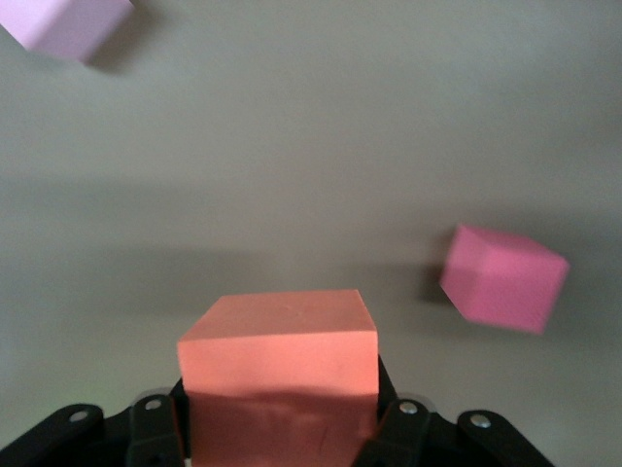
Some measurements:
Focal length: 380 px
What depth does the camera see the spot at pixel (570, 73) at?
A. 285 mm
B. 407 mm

A.

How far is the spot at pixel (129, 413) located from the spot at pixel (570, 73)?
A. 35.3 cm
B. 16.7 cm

A.

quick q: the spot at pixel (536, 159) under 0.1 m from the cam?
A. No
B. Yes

A.

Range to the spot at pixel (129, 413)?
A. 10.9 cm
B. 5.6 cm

A.

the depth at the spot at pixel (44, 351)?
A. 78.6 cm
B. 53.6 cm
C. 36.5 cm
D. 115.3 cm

C.

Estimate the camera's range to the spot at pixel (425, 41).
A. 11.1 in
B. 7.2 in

A.

